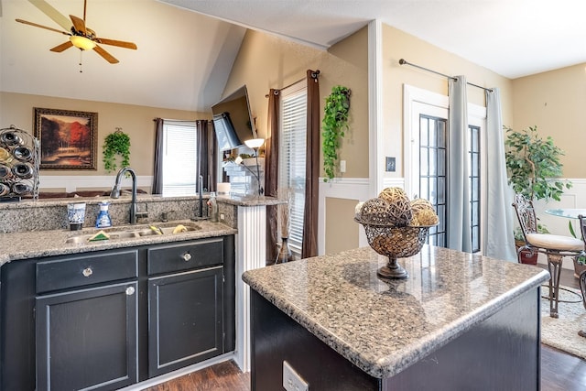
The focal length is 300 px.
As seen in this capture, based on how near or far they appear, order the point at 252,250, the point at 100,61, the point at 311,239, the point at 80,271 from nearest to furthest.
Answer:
1. the point at 80,271
2. the point at 252,250
3. the point at 311,239
4. the point at 100,61

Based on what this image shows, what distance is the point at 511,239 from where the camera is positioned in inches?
150

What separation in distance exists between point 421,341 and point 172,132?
22.2 ft

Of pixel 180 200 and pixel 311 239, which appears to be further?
pixel 311 239

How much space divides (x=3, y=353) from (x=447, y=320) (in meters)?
1.96

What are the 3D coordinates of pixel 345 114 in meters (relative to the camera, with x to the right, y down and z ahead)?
(0.49, -0.76, 2.83)

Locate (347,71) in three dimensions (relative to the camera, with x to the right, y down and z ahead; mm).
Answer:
(509, -1155, 2840)

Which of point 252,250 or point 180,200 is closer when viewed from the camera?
point 252,250

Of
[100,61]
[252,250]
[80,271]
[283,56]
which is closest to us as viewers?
[80,271]

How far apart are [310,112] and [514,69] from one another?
282 cm

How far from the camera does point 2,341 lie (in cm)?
145

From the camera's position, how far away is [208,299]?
198cm

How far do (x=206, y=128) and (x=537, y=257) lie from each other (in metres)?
6.19

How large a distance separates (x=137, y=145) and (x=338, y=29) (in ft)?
16.8

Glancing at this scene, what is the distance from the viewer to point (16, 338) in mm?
1487

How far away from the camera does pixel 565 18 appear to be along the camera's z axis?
2.67 meters

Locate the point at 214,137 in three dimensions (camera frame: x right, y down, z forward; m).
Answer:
(-1.71, -1.26, 6.64)

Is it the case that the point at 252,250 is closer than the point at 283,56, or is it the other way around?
the point at 252,250

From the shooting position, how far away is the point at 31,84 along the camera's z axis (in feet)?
17.2

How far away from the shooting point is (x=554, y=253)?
104 inches

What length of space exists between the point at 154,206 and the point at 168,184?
4.42 metres

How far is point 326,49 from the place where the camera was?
3.08m

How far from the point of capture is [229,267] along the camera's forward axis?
206 centimetres
